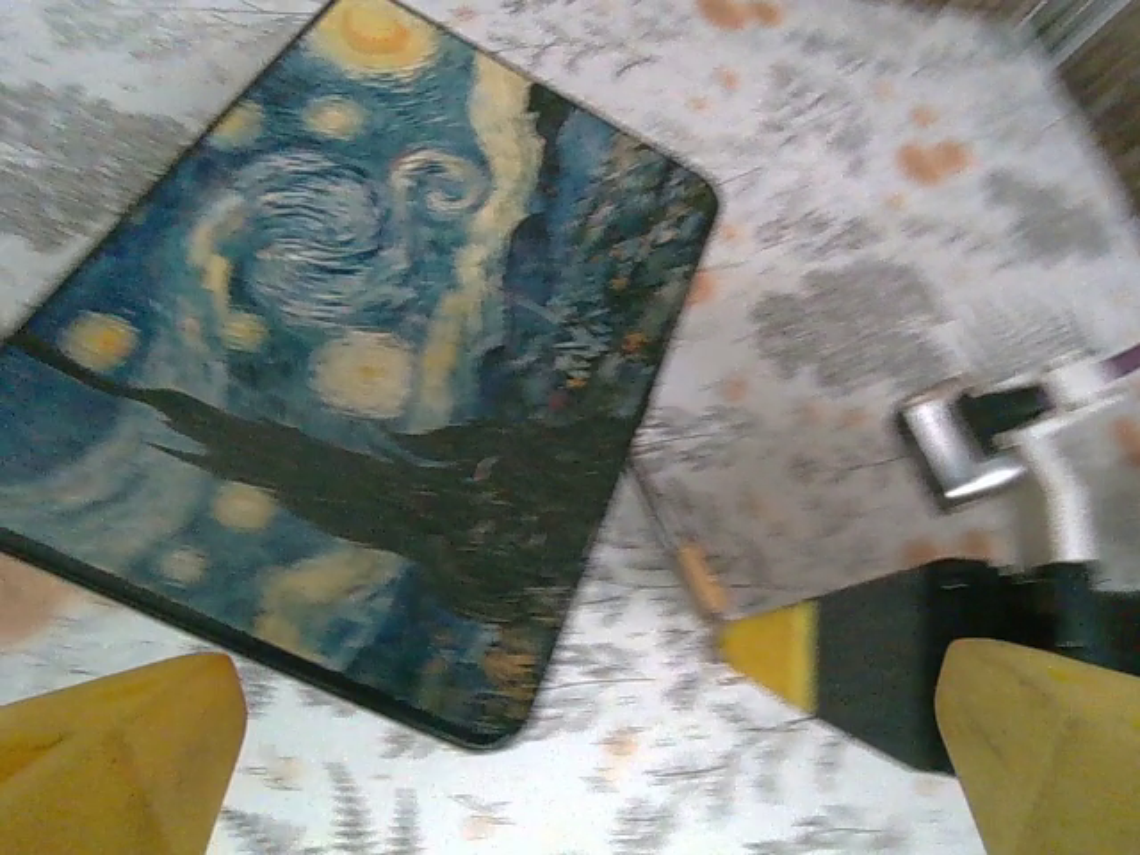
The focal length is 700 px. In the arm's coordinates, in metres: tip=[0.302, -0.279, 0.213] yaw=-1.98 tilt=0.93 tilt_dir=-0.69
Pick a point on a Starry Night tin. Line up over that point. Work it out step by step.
Starry Night tin: pixel (357, 357)
Where the gripper would land: (450, 716)
Error right in the image ~ -0.037 m
Error up in the image ~ 0.105 m
Image right, in the arm's axes = (cos(yaw), sin(yaw)) = (cos(-1.98), sin(-1.98)) = (-0.398, -0.917)
Image up, in the arm's axes = (-sin(yaw), cos(yaw)) = (0.917, -0.398)
Move = error right * image right + error up * image up = -0.037 * (-0.398, -0.917) + 0.105 * (0.917, -0.398) = (0.111, -0.008) m
Target = tip + move = (0.302, -0.279) + (0.111, -0.008) = (0.413, -0.287) m
Distance to move = sqrt(0.111**2 + (-0.008)**2) = 0.111 m
Lined up before the move (within 0.02 m)? 0.111 >= 0.02, so no
